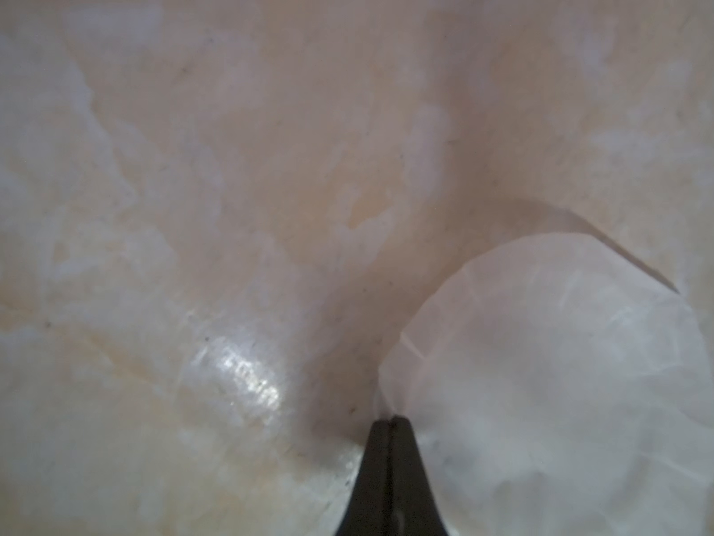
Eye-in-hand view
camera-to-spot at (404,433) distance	8.5cm
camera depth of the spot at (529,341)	8.7cm
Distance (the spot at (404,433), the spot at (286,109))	9.0cm
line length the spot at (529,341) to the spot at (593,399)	2.9cm
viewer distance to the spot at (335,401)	9.3cm
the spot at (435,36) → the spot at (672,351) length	11.7cm
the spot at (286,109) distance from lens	8.3cm
